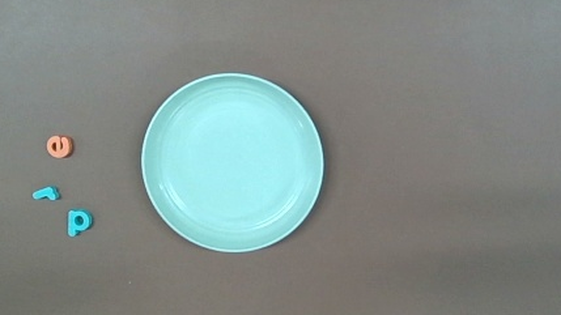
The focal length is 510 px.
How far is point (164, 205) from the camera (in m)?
0.567
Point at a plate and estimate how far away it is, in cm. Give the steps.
Pixel: (232, 160)
Edges: (141, 162), (323, 162)
Span in the image = 323 - 141 = 182 px
Actual span: about 19.9 cm
Distance = focal length * actual span / span in the image = 510 * 19.9 / 182 = 55.8 cm
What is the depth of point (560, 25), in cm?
54.8
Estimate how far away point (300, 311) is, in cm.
61.5
